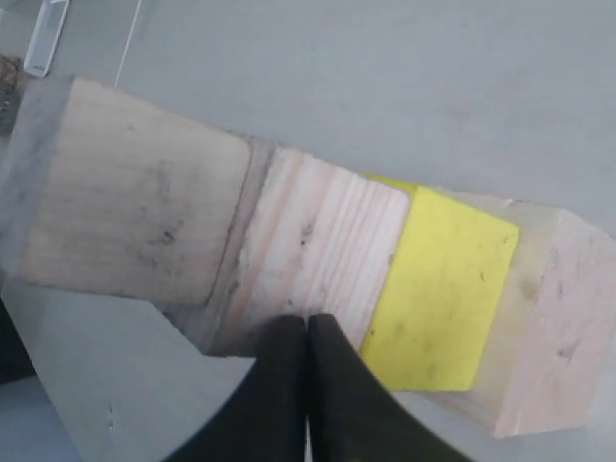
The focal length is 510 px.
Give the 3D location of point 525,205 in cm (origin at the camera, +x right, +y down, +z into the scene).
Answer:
(7.5, -0.9, 17.8)

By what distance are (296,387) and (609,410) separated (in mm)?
192

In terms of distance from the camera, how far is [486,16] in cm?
30.2

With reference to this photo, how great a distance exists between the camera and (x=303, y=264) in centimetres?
12.0

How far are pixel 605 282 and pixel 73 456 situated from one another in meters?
0.733

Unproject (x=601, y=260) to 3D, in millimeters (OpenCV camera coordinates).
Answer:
(111, 11, 197)

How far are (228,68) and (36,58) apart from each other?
726 mm

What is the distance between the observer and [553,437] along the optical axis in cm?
23.5

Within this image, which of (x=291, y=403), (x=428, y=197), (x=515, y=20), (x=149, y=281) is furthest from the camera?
(x=515, y=20)

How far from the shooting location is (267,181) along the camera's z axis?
0.109 meters

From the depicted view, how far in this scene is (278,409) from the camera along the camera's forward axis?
79 mm

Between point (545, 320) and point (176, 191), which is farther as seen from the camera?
point (545, 320)

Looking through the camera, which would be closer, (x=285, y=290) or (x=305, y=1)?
(x=285, y=290)

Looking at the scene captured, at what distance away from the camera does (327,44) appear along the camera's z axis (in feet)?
1.313

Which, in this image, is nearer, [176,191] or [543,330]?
[176,191]

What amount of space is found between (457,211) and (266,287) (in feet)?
0.218

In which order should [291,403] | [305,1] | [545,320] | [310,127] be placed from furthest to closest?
[305,1] > [310,127] > [545,320] > [291,403]

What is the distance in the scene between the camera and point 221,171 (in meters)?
0.106

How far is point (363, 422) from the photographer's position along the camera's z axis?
0.075 metres

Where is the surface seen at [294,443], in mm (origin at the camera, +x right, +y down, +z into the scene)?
(-2, 30, 73)

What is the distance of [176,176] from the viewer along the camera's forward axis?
3.97 inches

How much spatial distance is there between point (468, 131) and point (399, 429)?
249mm

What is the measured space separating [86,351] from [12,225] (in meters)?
0.580
